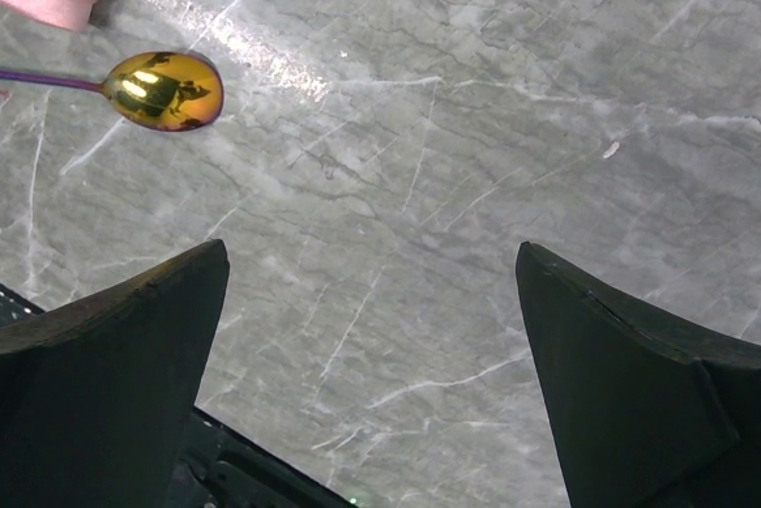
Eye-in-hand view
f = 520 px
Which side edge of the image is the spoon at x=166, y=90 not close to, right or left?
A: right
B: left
A
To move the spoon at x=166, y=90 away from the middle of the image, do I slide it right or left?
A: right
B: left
B
